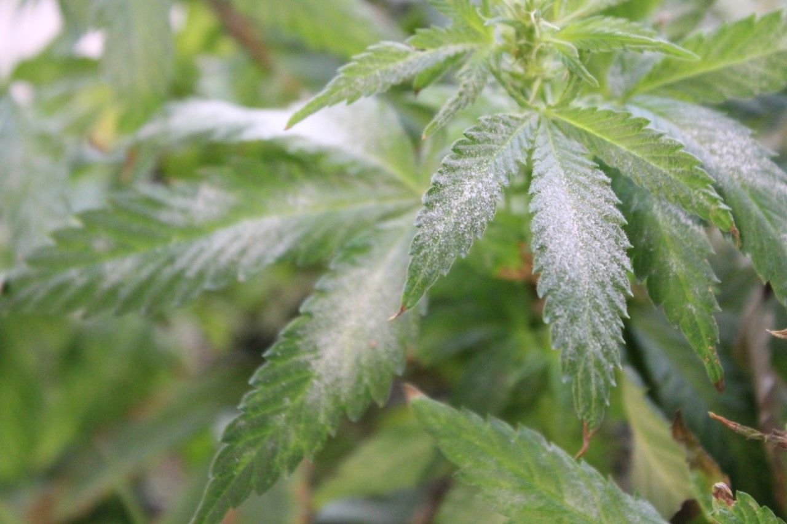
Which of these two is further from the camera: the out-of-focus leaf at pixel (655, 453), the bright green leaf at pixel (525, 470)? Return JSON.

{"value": "out-of-focus leaf"}

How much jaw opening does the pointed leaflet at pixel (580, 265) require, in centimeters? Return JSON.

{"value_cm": 1.9}

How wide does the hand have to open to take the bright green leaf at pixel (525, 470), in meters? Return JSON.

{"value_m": 0.019}

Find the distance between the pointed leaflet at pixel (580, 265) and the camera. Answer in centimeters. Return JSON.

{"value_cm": 19.4}

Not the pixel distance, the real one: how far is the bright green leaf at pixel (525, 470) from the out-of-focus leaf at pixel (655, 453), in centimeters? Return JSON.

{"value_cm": 5.8}

